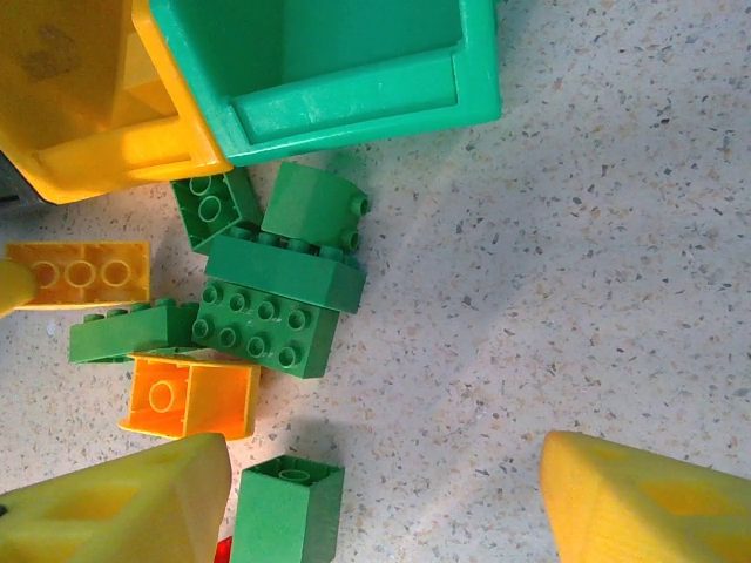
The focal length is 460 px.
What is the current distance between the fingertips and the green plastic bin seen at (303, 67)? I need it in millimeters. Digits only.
208
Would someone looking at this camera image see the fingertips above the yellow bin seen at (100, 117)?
no
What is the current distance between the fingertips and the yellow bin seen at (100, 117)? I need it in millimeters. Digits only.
279
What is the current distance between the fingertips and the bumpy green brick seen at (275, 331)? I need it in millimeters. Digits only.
118
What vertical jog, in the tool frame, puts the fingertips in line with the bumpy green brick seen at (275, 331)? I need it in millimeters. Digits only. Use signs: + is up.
-34
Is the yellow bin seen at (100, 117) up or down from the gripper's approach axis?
up
